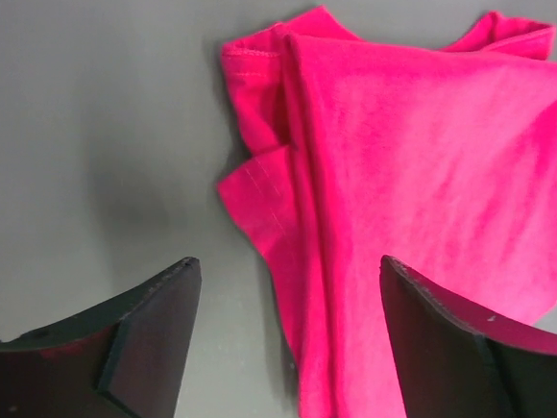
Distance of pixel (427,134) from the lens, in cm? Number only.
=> 18.9
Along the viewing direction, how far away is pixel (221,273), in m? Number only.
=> 0.175
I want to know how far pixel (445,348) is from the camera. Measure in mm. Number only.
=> 84
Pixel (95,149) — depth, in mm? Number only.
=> 141
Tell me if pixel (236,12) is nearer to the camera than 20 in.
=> Yes
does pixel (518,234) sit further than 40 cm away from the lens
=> No
